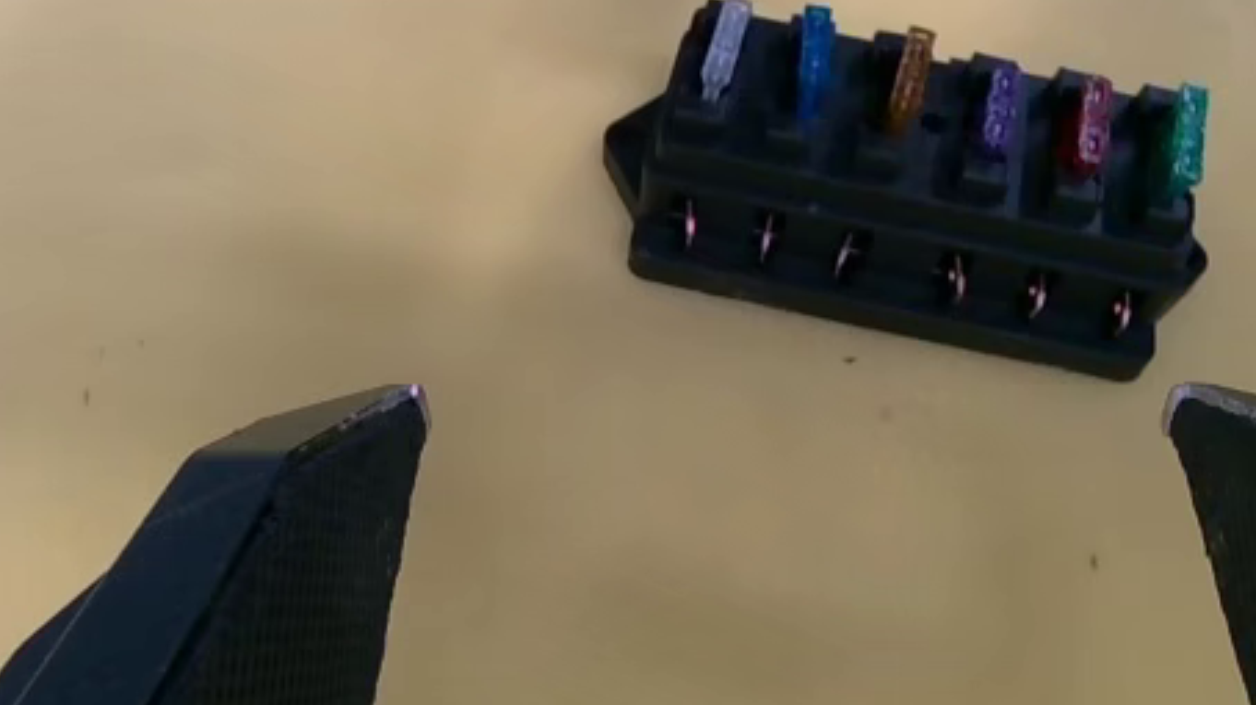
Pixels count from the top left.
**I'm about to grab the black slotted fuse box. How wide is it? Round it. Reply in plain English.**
I'd estimate 2 inches.

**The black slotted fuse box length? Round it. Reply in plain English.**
Around 4 inches long.

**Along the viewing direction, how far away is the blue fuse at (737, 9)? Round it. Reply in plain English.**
8 inches.

